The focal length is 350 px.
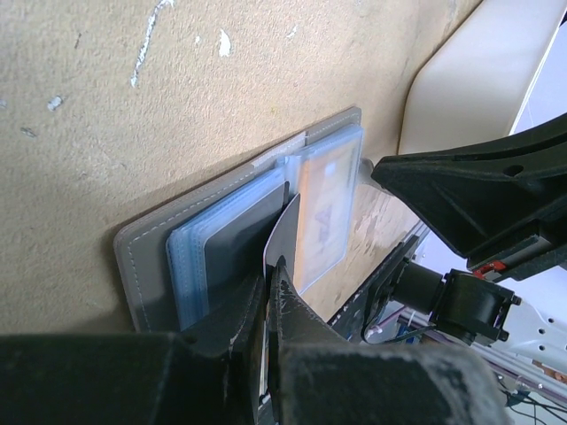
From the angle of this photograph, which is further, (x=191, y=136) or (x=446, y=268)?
(x=446, y=268)

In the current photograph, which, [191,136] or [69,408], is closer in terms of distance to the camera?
[69,408]

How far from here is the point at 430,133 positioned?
0.277m

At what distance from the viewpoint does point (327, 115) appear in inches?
7.03

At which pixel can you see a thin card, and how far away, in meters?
(282,232), 0.153 meters

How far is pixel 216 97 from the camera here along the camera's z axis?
0.112 meters

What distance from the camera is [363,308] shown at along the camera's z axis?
0.433 metres

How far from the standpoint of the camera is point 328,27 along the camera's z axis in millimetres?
150

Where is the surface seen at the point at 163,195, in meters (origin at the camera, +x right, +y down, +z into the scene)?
(-0.039, -0.006, 0.108)

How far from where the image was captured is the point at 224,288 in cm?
13.2

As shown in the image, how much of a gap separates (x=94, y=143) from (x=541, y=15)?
0.402 meters

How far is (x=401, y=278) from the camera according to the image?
488 millimetres

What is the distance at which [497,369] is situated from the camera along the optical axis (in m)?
0.738

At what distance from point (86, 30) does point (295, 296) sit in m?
0.085

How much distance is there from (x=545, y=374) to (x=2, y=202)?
0.895 meters

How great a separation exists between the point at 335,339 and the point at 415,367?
45 mm

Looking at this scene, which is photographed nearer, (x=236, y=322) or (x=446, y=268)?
(x=236, y=322)

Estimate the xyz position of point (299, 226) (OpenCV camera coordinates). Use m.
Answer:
(0.006, 0.005, 0.174)
